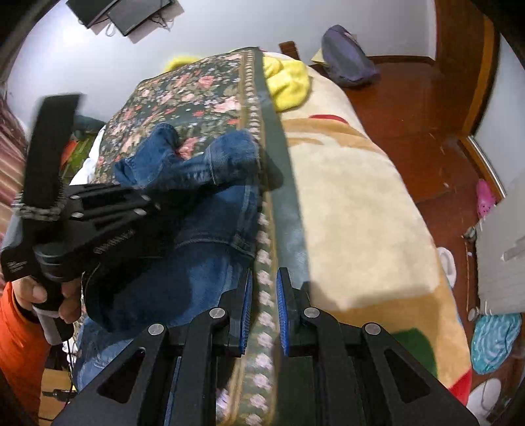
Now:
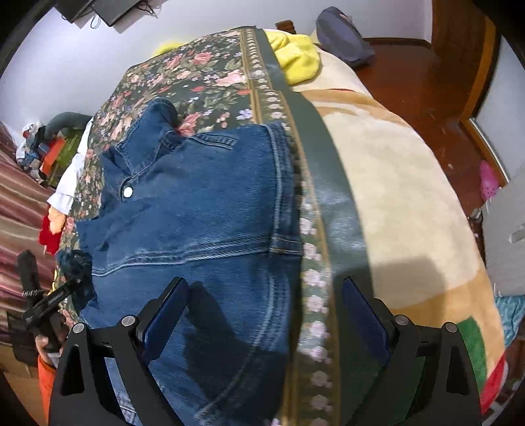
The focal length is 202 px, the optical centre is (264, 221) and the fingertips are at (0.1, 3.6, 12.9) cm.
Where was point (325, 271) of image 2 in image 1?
[272, 273]
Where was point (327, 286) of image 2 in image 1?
[273, 284]
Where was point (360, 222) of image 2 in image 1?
[304, 235]
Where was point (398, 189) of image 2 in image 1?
[345, 210]
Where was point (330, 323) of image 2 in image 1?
[275, 316]
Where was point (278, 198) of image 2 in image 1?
[242, 210]
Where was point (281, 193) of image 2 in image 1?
[246, 208]
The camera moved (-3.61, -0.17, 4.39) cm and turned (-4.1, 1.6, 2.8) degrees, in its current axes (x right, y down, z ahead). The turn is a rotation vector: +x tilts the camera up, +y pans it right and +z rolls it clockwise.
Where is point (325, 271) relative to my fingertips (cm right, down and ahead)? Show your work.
Same point in image 1: (272, 273)
Lens distortion: small
Corrected for the turn = (272, 273) rotated by (4.1, -1.6, -2.8) degrees = (268, 258)
Parallax in x = 268 - 325 = -57 px
Pixels from centre = 268 - 264 = 4 px
Depth = (focal length · move right - pixels from centre · move ahead) / parallax = (202 · (-3.61) - 4 · 4.39) / (-57) = (-729.22 - 17.56) / (-57) = -746.78 / (-57) = 13.1 cm
Right of the camera ≈ 4.1 cm
Down from the camera ≈ 3.5 cm
From the fingertips = (right, down, depth) - fingertips = (4.1, 3.5, 13.1) - (0.1, 3.6, 12.9) = (4.0, -0.1, 0.2) cm
Between the fingers? maybe
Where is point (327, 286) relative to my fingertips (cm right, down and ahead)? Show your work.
Same point in image 1: (273, 284)
Lens distortion: too large to triangulate
Estimated depth ≈ 12.4 cm
Right of the camera ≈ 4.2 cm
Down from the camera ≈ 4.3 cm
From the fingertips = (right, down, depth) - fingertips = (4.2, 4.3, 12.4) - (0.1, 3.6, 12.9) = (4.1, 0.7, -0.5) cm
Between the fingers? maybe
